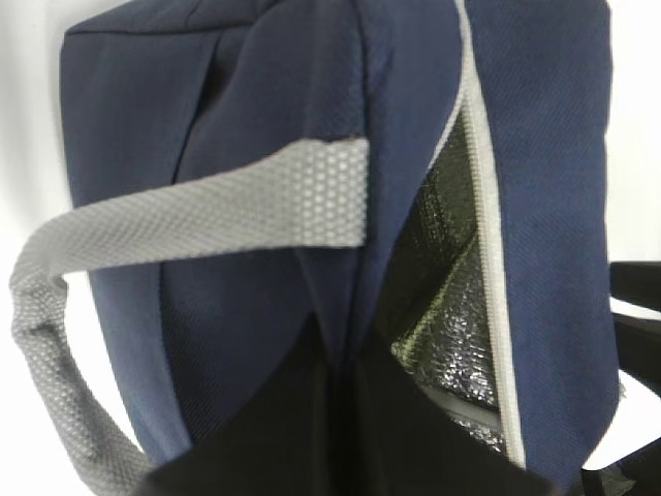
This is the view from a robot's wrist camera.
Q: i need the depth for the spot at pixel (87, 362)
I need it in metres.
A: 0.302 m
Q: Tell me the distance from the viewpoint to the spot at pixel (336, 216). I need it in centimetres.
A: 10.1 cm
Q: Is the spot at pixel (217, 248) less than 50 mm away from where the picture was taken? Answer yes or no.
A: no
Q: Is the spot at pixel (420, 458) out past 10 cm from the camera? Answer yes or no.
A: no
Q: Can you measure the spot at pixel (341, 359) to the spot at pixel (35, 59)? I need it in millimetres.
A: 270 mm
